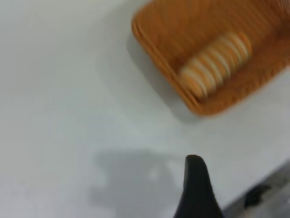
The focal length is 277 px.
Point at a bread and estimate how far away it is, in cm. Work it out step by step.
Pixel: (213, 63)
Endpoints: (204, 48), (228, 77)
Apparent size = √((228 - 204)² + (77 - 48)²) = 38 px
Actual size ≈ 6.3 cm
Distance from the camera = focal length × actual size / apparent size = 277 × 6.3 / 38 = 45.9 cm
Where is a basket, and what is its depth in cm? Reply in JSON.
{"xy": [172, 31], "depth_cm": 49.5}
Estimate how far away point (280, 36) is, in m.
0.502
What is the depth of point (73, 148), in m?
0.467
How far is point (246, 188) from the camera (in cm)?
47.2
